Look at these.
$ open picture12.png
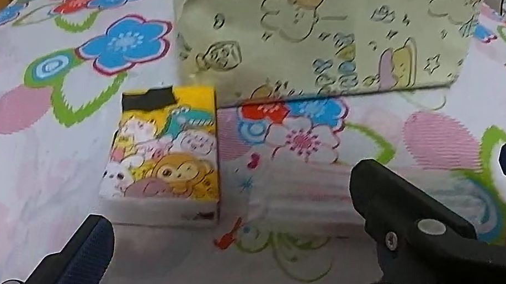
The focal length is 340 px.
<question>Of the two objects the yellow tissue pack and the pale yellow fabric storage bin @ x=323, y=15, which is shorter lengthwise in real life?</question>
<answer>The yellow tissue pack.</answer>
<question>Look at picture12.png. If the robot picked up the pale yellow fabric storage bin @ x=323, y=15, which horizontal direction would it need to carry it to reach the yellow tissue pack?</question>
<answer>Left.</answer>
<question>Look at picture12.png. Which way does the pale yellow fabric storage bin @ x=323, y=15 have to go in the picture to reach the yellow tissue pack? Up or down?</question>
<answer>Down.</answer>
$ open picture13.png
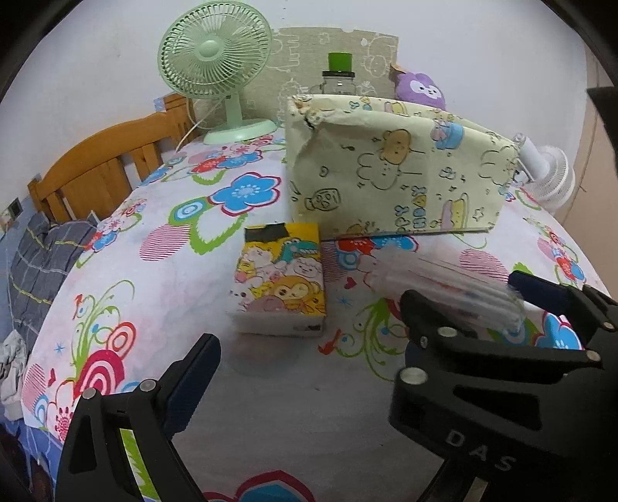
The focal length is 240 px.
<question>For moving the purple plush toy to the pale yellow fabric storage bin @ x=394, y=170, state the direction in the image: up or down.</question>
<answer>Down.</answer>
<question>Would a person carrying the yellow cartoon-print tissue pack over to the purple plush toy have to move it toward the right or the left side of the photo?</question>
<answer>Right.</answer>
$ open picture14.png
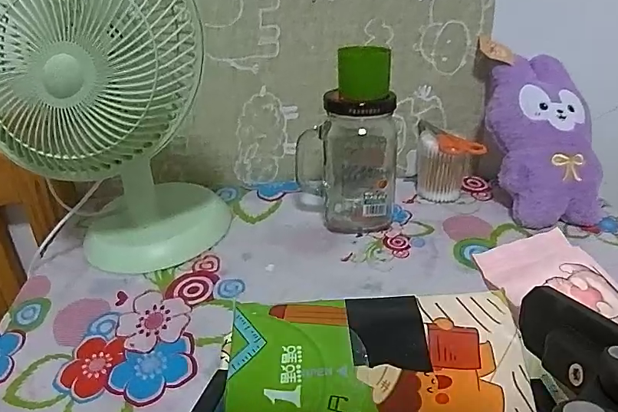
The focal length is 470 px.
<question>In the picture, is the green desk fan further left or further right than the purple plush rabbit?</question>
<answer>Left.</answer>
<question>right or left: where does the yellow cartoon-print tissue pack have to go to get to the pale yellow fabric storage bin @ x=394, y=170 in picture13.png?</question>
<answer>Right.</answer>
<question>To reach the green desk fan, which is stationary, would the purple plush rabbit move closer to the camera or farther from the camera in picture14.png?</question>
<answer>Closer.</answer>
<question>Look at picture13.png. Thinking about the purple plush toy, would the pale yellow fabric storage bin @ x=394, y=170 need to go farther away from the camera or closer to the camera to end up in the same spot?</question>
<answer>Farther.</answer>
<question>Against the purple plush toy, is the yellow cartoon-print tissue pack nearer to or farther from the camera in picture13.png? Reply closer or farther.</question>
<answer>Closer.</answer>
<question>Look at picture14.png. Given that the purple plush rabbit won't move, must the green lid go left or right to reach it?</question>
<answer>Right.</answer>
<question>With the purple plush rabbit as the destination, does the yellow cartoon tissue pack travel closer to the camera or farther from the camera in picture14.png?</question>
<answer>Farther.</answer>
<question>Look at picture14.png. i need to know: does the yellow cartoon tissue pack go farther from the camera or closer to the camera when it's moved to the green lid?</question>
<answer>Farther.</answer>
